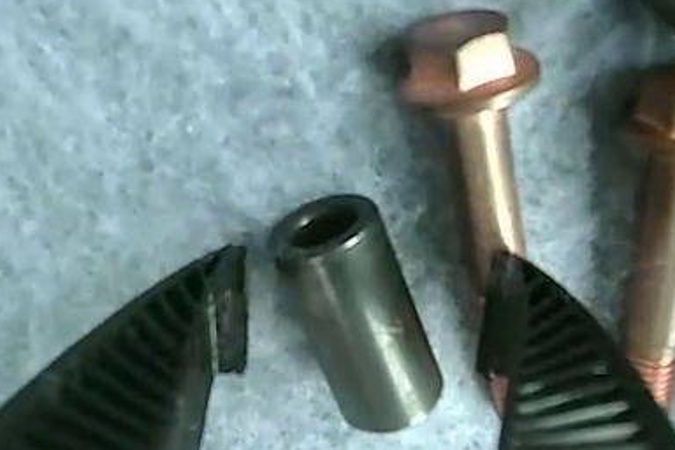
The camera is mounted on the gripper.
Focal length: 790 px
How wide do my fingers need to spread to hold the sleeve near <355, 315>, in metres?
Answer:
0.016 m
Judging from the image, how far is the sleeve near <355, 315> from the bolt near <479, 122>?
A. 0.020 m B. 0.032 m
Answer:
B
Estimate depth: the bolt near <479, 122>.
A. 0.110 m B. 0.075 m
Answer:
A
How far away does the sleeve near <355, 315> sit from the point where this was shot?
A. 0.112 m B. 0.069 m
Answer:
A
